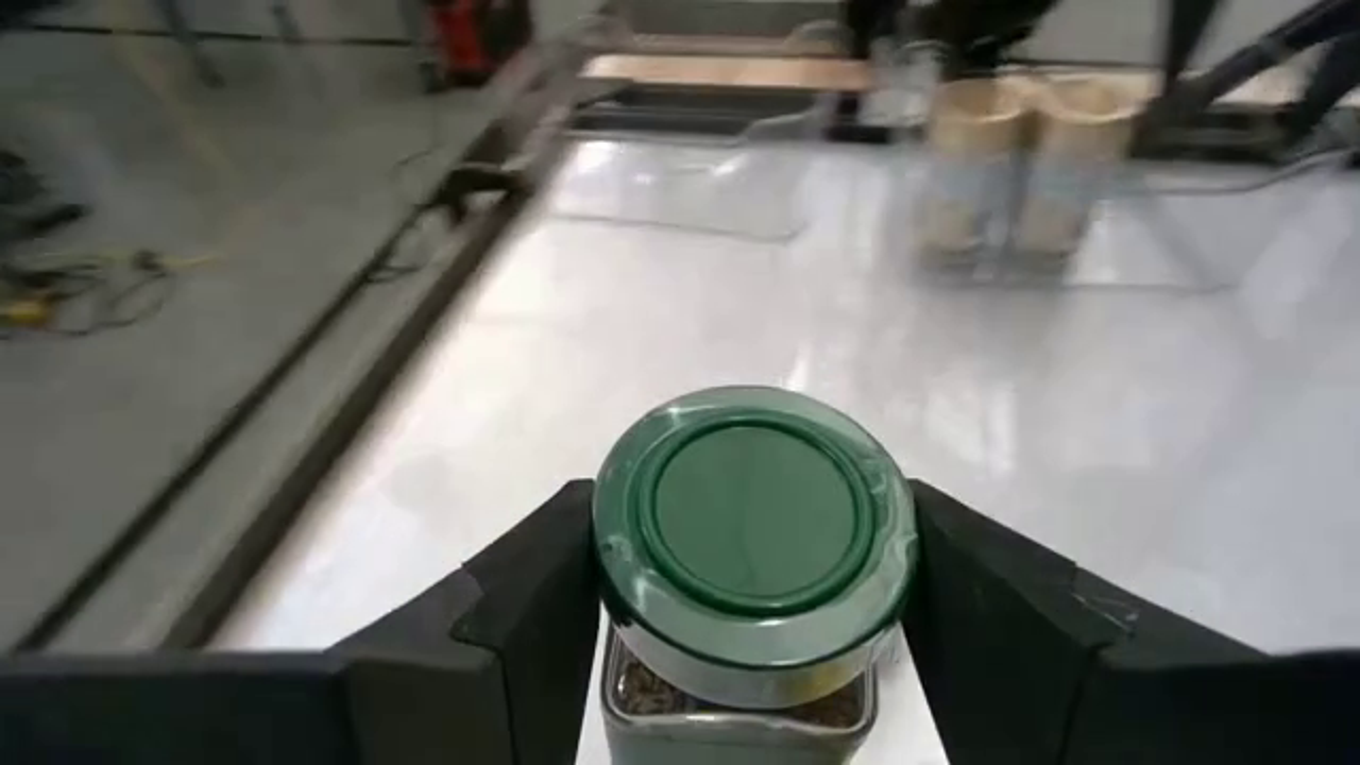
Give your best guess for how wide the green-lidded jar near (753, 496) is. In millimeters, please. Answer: Best guess: 40 millimeters.
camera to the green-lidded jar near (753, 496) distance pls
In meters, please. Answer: I'd say 0.089 meters.
